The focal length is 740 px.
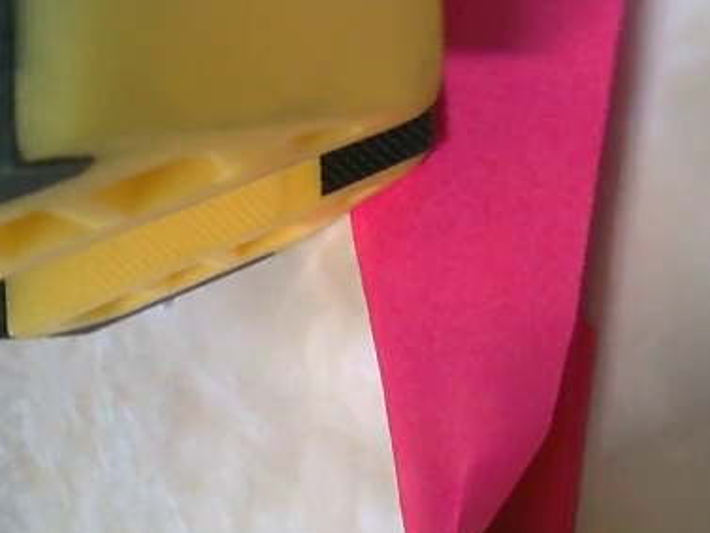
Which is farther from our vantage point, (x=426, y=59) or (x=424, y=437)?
(x=424, y=437)

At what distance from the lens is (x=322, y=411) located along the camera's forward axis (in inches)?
4.77

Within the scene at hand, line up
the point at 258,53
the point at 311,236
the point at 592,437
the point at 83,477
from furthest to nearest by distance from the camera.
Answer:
the point at 83,477, the point at 311,236, the point at 592,437, the point at 258,53

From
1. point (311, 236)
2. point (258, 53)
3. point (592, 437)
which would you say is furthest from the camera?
point (311, 236)

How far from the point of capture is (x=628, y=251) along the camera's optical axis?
7.5 centimetres

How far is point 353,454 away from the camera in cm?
11.5

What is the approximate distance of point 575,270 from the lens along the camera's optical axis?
3.06 inches

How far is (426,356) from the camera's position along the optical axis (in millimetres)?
95

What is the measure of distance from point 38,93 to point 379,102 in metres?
0.027

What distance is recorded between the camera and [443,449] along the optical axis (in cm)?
9.3

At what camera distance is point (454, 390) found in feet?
0.298

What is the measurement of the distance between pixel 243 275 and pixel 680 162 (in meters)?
0.088

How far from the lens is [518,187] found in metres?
0.083

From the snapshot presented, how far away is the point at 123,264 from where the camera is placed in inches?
3.64

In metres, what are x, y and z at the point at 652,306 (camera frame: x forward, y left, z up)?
(0.073, -0.031, -0.004)

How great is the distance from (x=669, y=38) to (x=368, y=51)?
3.1cm

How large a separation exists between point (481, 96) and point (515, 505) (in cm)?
4.8

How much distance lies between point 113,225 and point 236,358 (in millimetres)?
80

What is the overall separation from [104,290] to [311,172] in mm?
29

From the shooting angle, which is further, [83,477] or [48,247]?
[83,477]

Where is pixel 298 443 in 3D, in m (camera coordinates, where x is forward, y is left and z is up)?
(0.127, 0.009, -0.030)

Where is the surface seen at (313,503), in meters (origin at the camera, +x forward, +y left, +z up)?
(0.124, 0.007, -0.040)

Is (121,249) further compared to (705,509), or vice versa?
(121,249)
